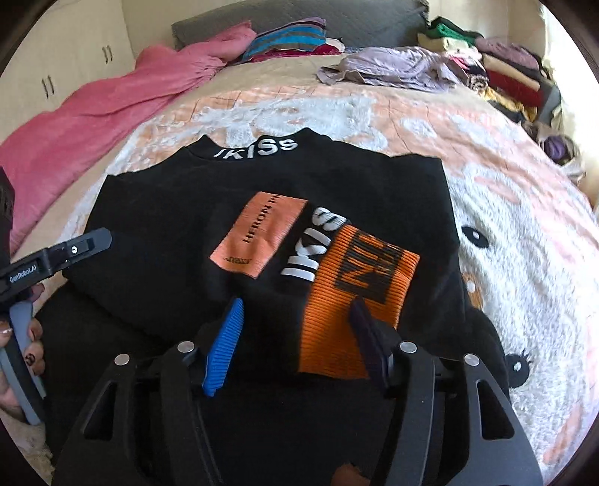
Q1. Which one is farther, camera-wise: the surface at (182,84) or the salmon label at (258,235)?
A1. the surface at (182,84)

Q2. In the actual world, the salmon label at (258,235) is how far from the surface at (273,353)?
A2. 0.075m

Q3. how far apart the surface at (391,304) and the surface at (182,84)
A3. 1.035m

